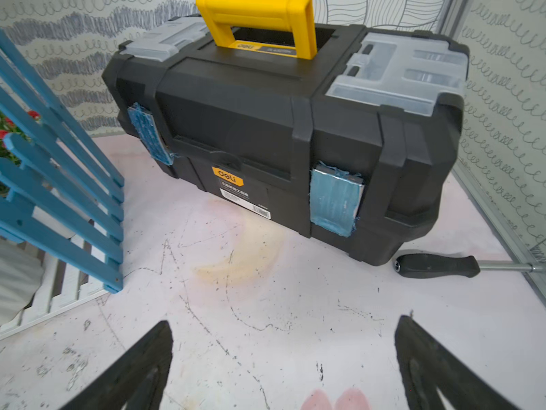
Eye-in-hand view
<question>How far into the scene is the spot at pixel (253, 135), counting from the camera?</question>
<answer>8.7 inches</answer>
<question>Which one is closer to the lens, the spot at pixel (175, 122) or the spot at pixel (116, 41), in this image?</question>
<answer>the spot at pixel (175, 122)</answer>
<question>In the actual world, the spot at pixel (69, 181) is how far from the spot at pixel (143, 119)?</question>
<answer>4.2 inches</answer>
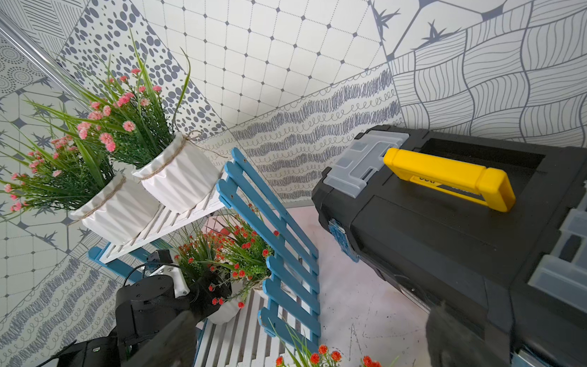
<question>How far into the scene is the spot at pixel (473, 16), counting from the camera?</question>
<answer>12.0 inches</answer>
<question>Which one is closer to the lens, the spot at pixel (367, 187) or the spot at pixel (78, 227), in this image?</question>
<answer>the spot at pixel (367, 187)</answer>
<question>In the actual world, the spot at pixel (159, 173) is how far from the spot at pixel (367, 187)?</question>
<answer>11.1 inches</answer>
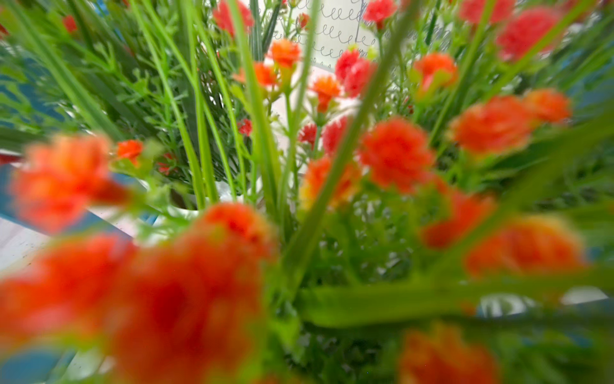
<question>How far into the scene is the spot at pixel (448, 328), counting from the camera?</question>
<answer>2.8 inches</answer>
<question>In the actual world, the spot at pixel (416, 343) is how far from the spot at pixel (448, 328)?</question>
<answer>0.6 inches</answer>
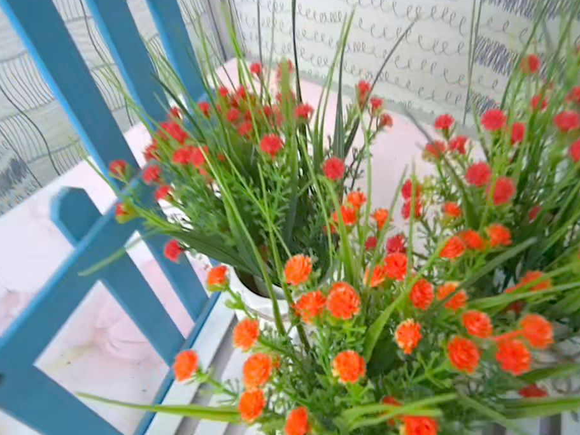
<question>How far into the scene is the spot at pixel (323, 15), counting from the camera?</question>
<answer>22.0 inches</answer>
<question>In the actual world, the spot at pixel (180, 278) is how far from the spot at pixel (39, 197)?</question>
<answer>11.7 inches</answer>
